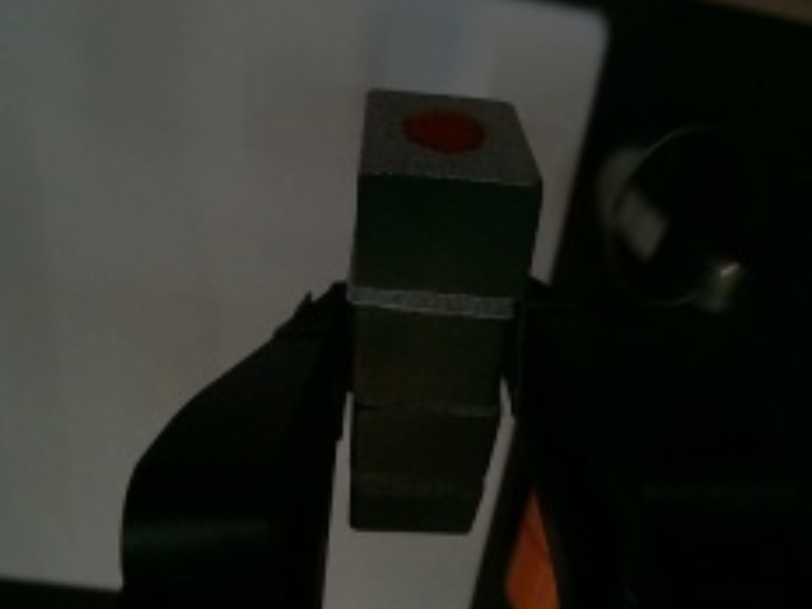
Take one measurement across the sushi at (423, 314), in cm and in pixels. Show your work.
True size ≈ 3.5 cm
Edges: (356, 308), (509, 323)
Size in pixels = √((509 − 356)² + (323 − 308)²) = 154 px
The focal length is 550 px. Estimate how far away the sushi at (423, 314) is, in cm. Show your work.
Distance = focal length × true size ÷ size in pixels = 550 × 3.5 ÷ 154 = 12.5 cm
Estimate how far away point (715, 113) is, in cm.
22.9
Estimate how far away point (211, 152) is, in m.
0.239
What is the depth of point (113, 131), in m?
0.237
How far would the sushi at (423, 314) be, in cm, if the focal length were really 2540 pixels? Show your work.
Distance = focal length × true size ÷ size in pixels = 2540 × 3.5 ÷ 154 = 57.7 cm
